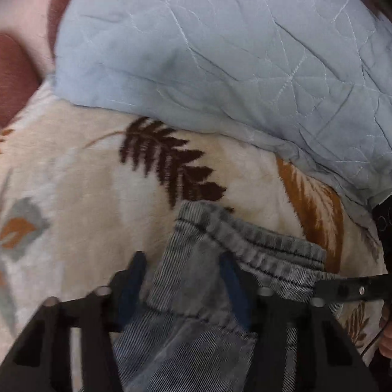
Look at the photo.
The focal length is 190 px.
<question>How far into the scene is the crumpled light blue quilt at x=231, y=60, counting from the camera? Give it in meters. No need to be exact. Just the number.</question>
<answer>0.13</answer>
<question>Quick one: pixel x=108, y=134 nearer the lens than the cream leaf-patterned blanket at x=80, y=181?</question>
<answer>no</answer>
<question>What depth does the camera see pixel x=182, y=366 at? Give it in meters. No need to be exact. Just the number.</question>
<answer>0.09</answer>
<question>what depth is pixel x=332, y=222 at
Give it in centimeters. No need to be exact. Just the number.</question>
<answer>15</answer>
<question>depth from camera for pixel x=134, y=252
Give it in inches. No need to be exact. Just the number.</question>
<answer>5</answer>
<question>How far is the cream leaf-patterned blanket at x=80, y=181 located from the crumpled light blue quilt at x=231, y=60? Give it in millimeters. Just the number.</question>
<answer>165</answer>
